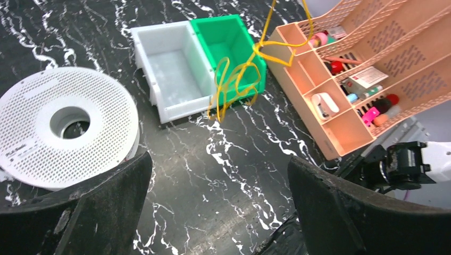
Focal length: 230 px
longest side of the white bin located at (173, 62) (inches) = 7
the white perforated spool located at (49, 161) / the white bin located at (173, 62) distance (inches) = 12
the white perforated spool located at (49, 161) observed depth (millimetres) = 324
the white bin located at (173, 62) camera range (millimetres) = 515
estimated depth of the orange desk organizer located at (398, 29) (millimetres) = 590
